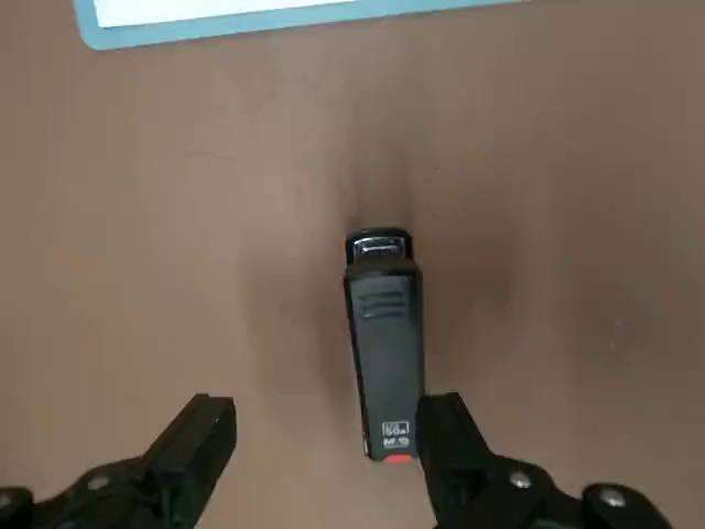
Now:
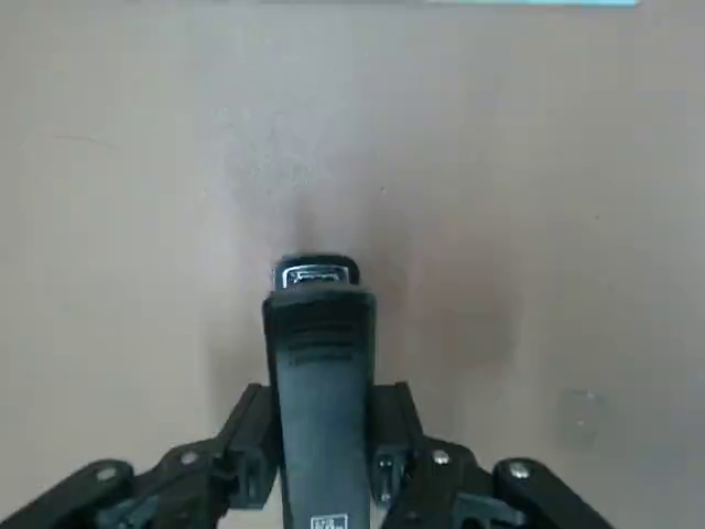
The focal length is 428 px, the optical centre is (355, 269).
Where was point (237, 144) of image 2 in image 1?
[316, 147]
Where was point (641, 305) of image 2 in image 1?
[660, 247]
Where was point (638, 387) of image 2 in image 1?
[660, 314]
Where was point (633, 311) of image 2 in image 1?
[654, 252]
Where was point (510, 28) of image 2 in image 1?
[535, 22]
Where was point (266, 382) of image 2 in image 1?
[354, 333]
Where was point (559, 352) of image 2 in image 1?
[590, 291]
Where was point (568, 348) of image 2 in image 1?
[599, 287]
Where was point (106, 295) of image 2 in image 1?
[226, 276]
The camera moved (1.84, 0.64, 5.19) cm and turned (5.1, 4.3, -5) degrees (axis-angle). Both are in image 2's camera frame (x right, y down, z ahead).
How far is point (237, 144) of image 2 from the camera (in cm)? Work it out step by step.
Match in image 1: (316, 147)
Lens distortion: small
Without the rotation = (316, 147) rotated by (-5.1, -4.3, 5) degrees = (294, 182)
Disparity in x = 294 - 237 = 57 px
Pixels from centre = 294 - 355 = -61 px
Depth = (focal length * move right - pixels from centre * move ahead) / disparity = (428 * 1.84 - (-61) * 5.19) / 57 = (787.52 - (-316.59)) / 57 = 1104.11 / 57 = 19.4 cm
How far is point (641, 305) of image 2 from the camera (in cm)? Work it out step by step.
Match in image 1: (660, 247)
Lens distortion: small
Without the rotation = (660, 247) rotated by (-5.1, -4.3, 5) degrees = (614, 309)
Disparity in x = 614 - 641 = -27 px
Pixels from centre = 614 - 355 = 259 px
Depth = (focal length * move right - pixels from centre * move ahead) / disparity = (428 * 1.84 - 259 * 5.19) / (-27) = (787.52 - 1344.21) / (-27) = -556.69 / (-27) = 20.6 cm
